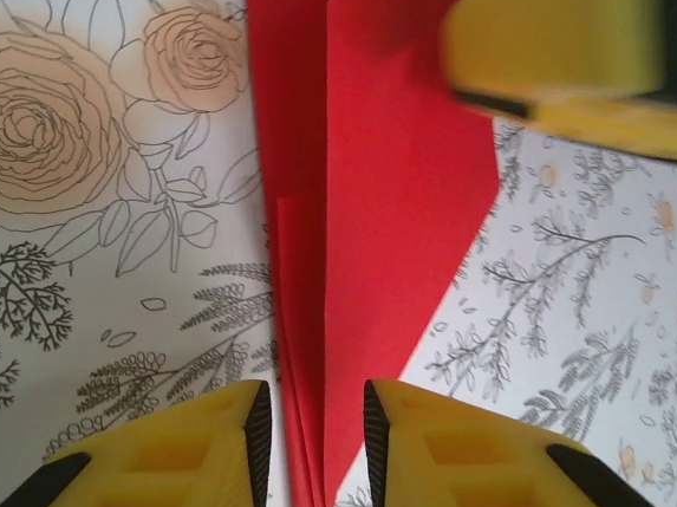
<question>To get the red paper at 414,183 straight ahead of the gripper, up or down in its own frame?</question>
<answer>You'd move up.</answer>
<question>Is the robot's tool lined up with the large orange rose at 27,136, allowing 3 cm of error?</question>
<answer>no</answer>
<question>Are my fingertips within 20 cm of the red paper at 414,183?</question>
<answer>yes</answer>
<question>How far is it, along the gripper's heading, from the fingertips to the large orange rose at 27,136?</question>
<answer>0.025 m along the approach axis.</answer>
